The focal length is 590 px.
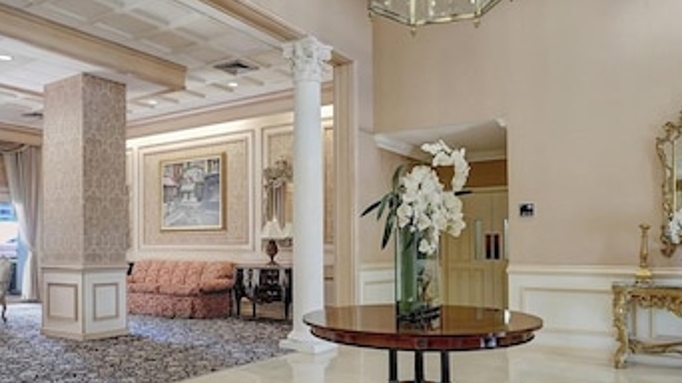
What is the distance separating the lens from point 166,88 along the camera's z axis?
26.5 feet

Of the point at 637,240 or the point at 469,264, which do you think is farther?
the point at 469,264

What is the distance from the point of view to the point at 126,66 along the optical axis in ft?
23.2

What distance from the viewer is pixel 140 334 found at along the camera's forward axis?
7251 millimetres

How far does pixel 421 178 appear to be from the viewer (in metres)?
3.30

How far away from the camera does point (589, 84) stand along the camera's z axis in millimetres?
6067

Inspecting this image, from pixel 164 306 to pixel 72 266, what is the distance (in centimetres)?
246

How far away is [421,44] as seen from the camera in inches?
274

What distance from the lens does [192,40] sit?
22.6 ft

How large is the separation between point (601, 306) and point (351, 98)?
339cm

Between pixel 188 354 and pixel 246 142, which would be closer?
pixel 188 354

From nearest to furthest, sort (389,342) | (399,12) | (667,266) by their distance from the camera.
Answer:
(389,342) → (399,12) → (667,266)

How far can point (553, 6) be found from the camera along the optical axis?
6330 millimetres

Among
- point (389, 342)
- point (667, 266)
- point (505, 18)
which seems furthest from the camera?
point (505, 18)

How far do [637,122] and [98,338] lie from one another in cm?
628

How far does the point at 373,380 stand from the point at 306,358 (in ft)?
3.63

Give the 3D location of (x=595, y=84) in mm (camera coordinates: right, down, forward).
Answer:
(2434, -1001, 6042)

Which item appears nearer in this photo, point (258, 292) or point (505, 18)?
point (505, 18)

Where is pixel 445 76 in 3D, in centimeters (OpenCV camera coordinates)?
(113, -124, 680)

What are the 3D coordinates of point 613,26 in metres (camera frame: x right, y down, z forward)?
(2.57, -1.53, 6.03)

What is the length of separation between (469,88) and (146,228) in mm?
6896

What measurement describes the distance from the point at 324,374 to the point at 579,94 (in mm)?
3698

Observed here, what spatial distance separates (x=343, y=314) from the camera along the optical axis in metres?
3.42
